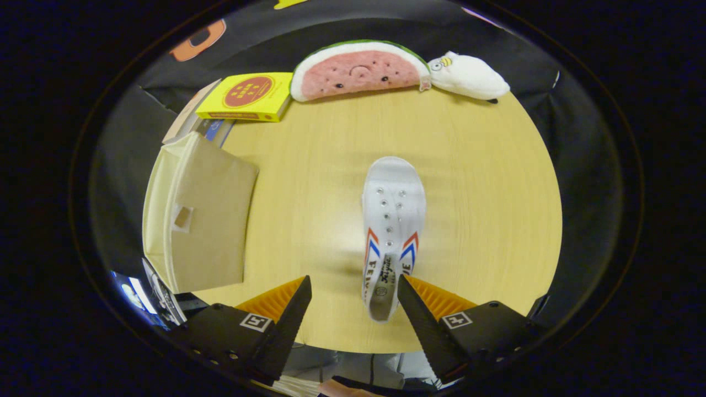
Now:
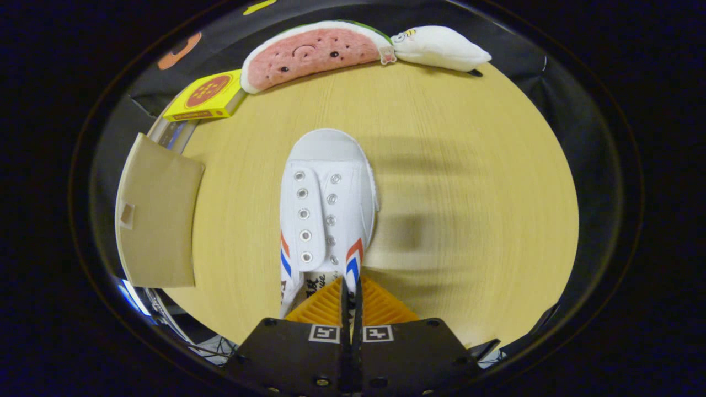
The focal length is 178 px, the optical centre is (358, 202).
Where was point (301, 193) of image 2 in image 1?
[383, 203]
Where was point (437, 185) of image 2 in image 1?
[460, 198]
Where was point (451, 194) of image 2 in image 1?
[468, 204]
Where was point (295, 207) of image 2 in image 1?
[379, 213]
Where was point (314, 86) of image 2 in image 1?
[362, 105]
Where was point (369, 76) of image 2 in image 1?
[409, 101]
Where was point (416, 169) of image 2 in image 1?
[447, 186]
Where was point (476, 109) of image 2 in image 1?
[491, 137]
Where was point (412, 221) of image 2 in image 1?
[442, 225]
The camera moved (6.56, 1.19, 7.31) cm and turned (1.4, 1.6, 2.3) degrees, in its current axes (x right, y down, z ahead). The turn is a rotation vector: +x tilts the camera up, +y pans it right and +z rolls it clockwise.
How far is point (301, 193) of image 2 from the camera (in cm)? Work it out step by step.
Same point in image 1: (383, 203)
Lens distortion: small
Corrected for the turn = (383, 203) rotated by (-1.4, -1.6, -2.3) degrees = (378, 206)
Parallax in x = 378 - 301 = 77 px
Pixels from centre = 378 - 358 = 20 px
Depth = (focal length × move right - pixels from centre × move ahead) / parallax = (178 × 6.56 - 20 × 7.31) / 77 = (1167.68 - 146.2) / 77 = 1021.48 / 77 = 13.3 cm
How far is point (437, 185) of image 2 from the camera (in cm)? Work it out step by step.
Same point in image 1: (460, 198)
Lens distortion: too large to triangulate
Estimated depth ≈ 16.5 cm
